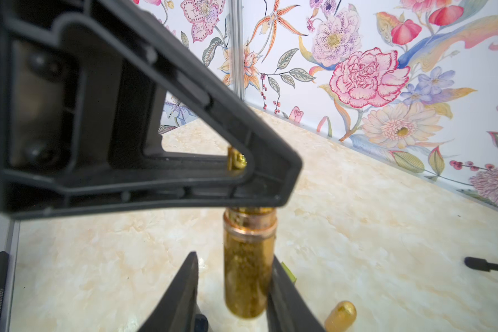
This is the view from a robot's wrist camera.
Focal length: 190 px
the loose gold cap seen at column 340, row 315 left/right of gripper	right
remaining fingertip advance to the loose gold cap seen at column 340, row 315	5.0 cm
